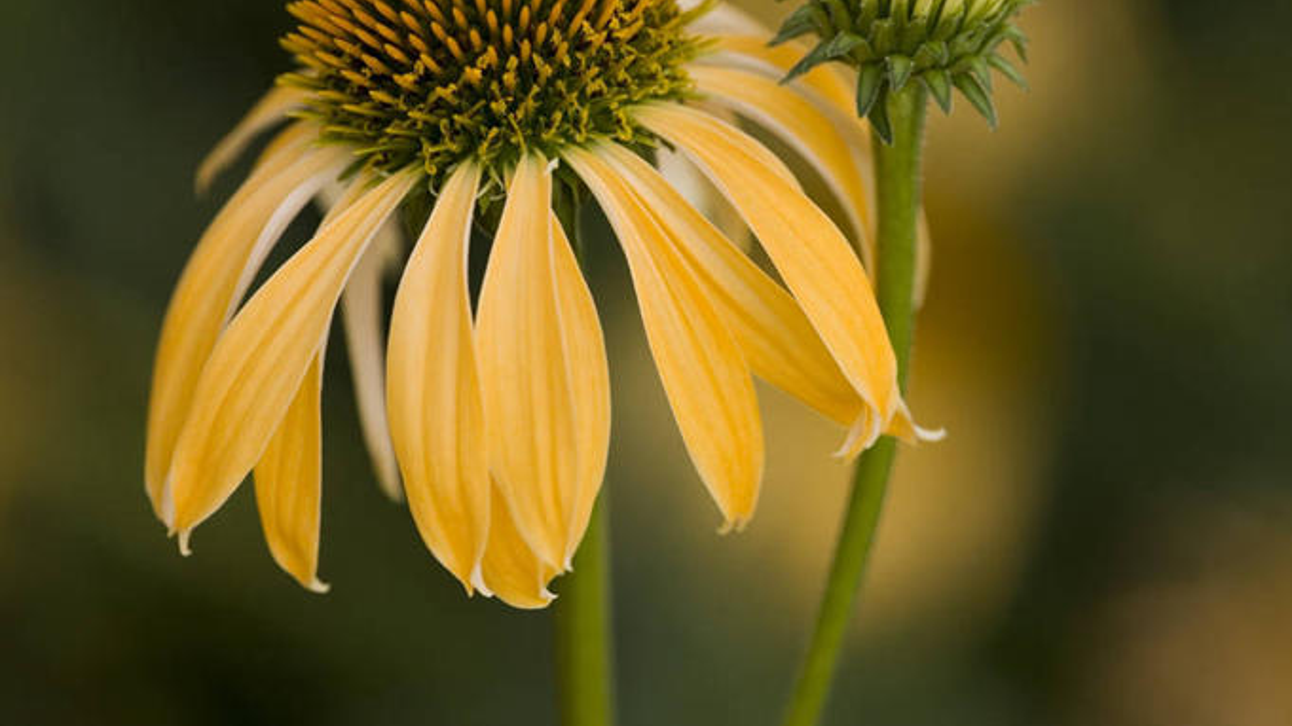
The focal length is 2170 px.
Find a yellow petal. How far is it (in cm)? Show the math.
Pixel: (441, 387)
Endpoints: (444, 182), (467, 588)
Size in the image = √((467 - 444)² + (588 - 182)²) = 407 px
Actual size ≈ 3.2 cm
Distance from the camera = focal length × actual size / size in the image = 2170 × 3.2 / 407 = 17.1 cm
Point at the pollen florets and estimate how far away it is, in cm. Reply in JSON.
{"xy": [490, 14], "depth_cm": 19.3}
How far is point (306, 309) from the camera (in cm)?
18.0
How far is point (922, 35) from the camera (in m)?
0.182
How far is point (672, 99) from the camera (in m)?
0.201
